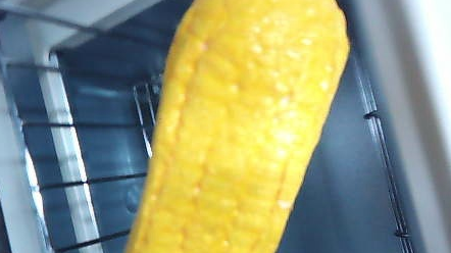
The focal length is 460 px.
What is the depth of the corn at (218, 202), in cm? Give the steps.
Real span ≈ 3.4 cm
Endpoints: (146, 177), (285, 226)
Span in pixels = √((285 - 146)² + (226 - 177)²) = 147 px
Depth = focal length × real span / span in pixels = 460 × 3.4 / 147 = 10.6 cm
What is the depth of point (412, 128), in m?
0.144
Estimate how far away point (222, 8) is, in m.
0.092
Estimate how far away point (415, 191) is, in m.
0.147
